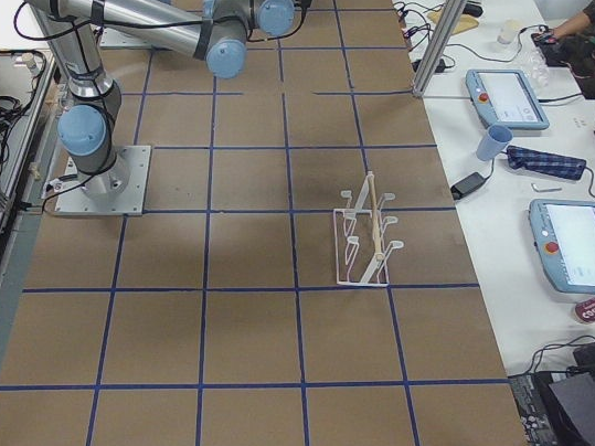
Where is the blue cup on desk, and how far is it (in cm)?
(496, 138), 130.1 cm
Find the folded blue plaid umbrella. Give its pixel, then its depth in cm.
(552, 163), 130.7 cm
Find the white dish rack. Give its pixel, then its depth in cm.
(364, 252), 110.7 cm
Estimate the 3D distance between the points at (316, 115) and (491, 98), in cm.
65.0
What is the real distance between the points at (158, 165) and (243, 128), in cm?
30.4
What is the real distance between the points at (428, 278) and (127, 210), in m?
0.850
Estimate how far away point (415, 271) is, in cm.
108.2
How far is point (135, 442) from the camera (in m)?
0.888
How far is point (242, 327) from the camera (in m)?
1.013
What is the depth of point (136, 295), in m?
1.055
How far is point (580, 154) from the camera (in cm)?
136.9
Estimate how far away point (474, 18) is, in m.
1.735
